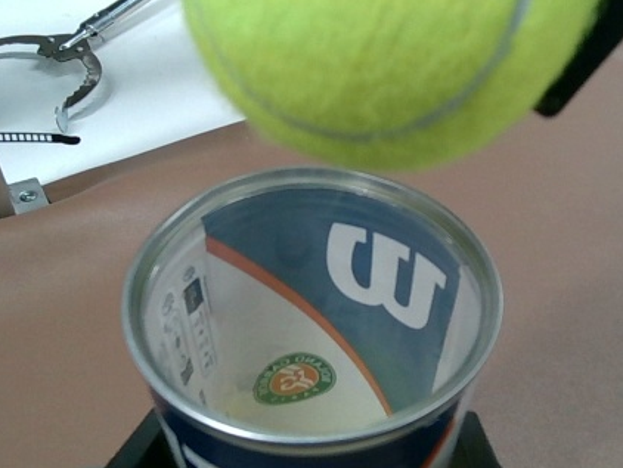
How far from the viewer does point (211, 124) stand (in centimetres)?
51.8

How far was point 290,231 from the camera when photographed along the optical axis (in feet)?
0.513

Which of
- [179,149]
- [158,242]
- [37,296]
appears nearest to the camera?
[158,242]

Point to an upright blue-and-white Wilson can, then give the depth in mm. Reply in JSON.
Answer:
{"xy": [315, 381], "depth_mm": 180}

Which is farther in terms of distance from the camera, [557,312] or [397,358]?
[557,312]

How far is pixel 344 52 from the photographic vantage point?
0.334 ft

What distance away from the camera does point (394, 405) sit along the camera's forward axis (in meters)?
0.171

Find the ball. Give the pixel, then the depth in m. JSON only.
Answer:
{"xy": [390, 12], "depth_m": 0.097}

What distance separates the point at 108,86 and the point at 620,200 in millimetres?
474

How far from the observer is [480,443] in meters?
0.133

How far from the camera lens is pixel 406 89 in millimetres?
105

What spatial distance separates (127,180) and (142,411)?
191mm

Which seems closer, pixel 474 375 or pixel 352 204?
pixel 474 375

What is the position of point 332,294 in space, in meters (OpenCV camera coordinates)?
(0.006, 0.017, 0.165)

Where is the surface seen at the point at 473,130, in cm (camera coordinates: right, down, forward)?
(3.3, -2.1, 11.4)

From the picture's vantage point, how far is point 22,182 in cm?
42.6

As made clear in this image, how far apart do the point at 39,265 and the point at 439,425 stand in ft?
1.086

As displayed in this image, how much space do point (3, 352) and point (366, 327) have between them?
10.08 inches

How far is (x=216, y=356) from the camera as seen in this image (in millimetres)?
165
